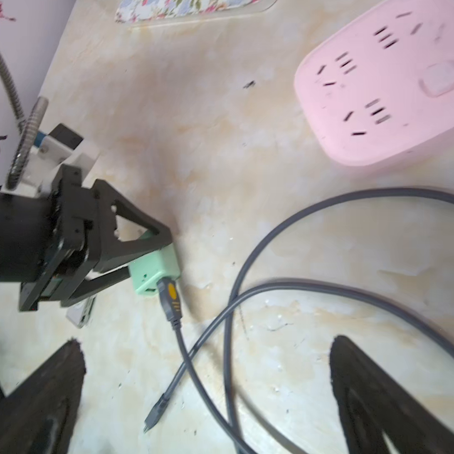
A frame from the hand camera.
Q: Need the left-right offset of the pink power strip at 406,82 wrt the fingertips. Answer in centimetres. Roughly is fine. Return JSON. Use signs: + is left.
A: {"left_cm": -11}
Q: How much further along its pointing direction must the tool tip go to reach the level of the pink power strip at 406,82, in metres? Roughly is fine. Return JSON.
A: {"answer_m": 0.11}
